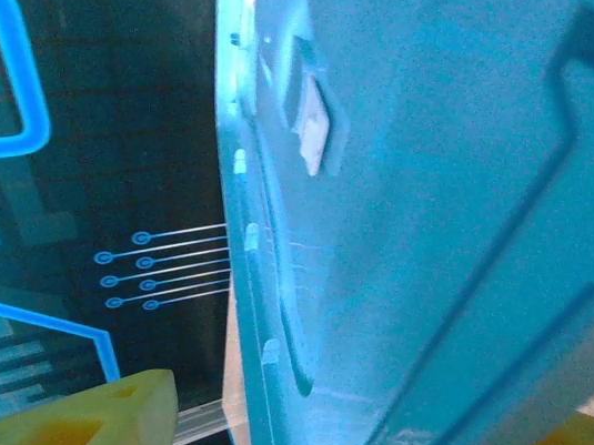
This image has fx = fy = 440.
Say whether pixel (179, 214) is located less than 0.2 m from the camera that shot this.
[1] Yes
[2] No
[2]

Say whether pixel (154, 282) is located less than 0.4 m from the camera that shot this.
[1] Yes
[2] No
[2]

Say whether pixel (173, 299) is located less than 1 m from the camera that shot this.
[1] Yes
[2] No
[1]

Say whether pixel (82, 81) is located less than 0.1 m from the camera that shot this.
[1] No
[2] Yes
[1]

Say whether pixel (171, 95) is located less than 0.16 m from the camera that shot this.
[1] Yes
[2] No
[2]

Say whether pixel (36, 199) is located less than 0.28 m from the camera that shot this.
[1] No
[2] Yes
[1]

